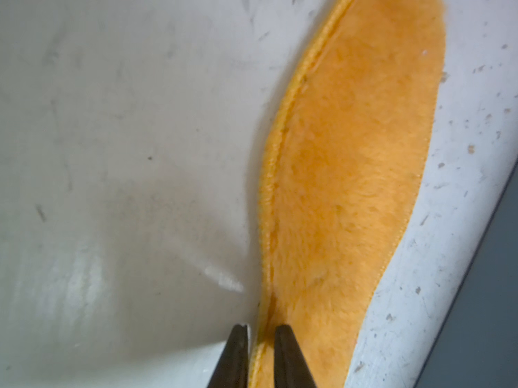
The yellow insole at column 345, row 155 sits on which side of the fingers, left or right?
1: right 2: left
1
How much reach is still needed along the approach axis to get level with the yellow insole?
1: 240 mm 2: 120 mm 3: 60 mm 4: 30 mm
4
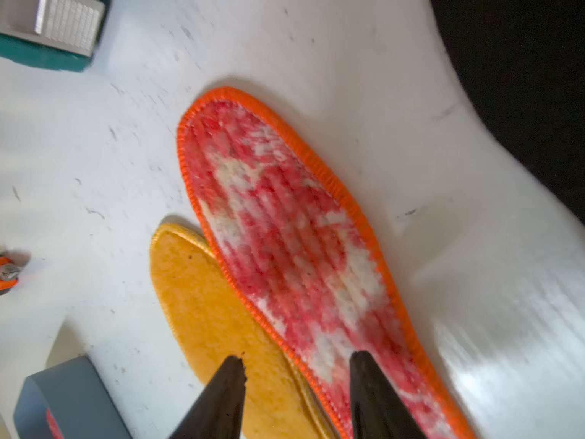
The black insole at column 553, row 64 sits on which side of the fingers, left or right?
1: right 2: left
1
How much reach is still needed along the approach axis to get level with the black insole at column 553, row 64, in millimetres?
14 mm
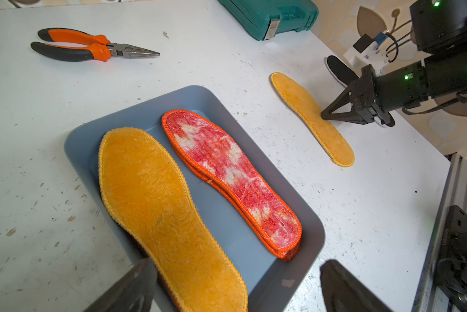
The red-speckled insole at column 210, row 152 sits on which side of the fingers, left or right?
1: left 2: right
1
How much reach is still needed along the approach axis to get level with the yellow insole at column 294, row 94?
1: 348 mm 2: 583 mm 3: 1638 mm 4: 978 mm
1
